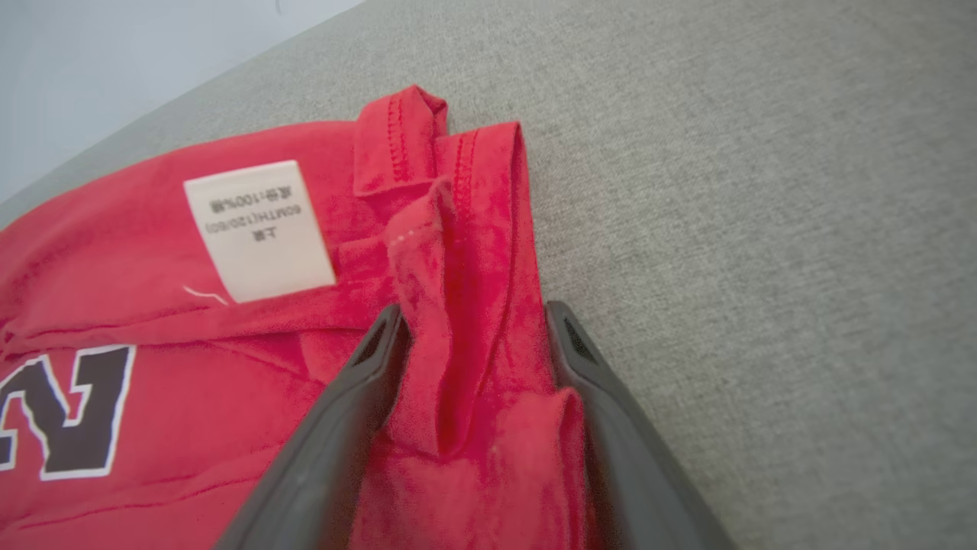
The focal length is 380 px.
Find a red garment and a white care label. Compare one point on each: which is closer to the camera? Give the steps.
Red garment: pixel (222, 369), depth ≈ 11.8 cm
White care label: pixel (249, 201), depth ≈ 9.1 cm
Comparison: 9.1 < 11.8
Closer: white care label
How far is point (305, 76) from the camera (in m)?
0.21
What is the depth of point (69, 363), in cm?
13.4
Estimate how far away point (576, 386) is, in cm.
8.1
